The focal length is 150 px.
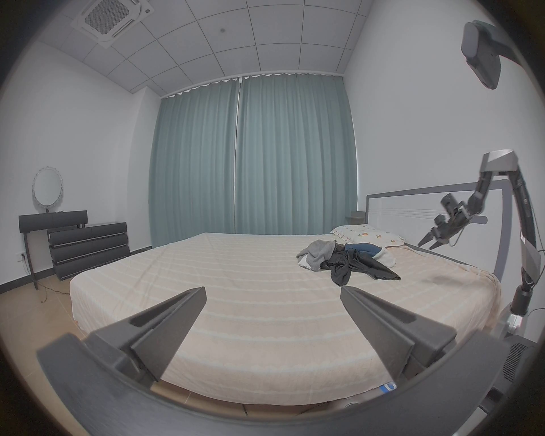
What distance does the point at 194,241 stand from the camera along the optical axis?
126.6cm

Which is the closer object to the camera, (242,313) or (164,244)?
(242,313)

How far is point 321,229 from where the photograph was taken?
191.5 centimetres

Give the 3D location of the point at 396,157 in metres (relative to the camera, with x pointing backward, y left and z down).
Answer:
(-1.013, -1.116, -0.541)

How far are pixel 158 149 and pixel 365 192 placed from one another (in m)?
3.304

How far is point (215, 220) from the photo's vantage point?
200.6 centimetres

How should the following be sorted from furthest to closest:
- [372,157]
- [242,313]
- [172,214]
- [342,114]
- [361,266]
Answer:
[172,214] → [342,114] → [372,157] → [361,266] → [242,313]

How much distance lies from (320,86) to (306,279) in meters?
2.656

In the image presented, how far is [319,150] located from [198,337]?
2145 mm

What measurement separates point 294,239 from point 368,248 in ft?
2.462

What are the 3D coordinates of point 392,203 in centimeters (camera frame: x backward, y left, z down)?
(-109.7, -109.7, -12.2)

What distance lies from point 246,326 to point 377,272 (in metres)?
0.599

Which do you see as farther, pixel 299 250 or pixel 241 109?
pixel 241 109

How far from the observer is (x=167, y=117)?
1.988 m

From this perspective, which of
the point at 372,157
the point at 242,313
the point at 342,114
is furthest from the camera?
the point at 342,114

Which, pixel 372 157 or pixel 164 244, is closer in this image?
pixel 372 157

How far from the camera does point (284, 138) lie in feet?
6.111

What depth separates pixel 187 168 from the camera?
2.000 metres

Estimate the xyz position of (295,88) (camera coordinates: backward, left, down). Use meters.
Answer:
(-1.792, -0.365, -1.987)

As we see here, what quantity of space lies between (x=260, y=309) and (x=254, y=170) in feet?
5.845

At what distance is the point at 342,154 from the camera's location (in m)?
1.824

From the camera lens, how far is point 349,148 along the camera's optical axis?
1.802 m

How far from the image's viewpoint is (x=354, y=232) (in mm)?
1154
